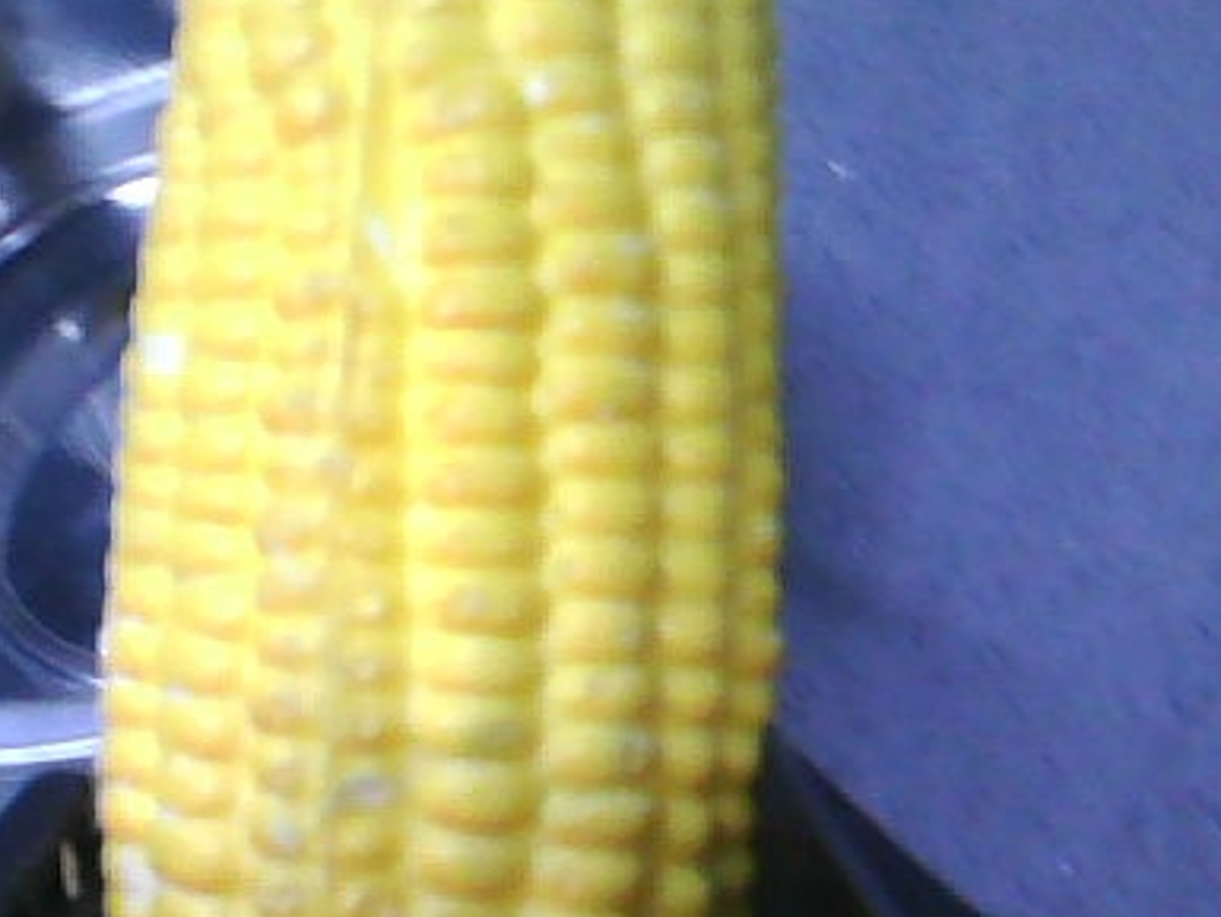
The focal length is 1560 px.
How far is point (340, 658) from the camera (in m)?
0.091
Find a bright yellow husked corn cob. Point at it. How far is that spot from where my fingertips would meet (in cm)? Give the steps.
Where the fingertips would meet: at (425, 880), depth ≈ 11.7 cm
Bright yellow husked corn cob: at (442, 617), depth ≈ 9.2 cm
Forward = object depth − fingertip depth = 9.2 − 11.7 = -2.5 cm
Right of the fingertips ≈ 0.0 cm
Down from the fingertips ≈ -2.2 cm
Distance = √(forward² + right² + down²) = √((-2.5)² + 0.0² + (-2.2)²) = 3.3 cm
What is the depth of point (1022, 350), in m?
0.444
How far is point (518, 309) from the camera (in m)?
0.095
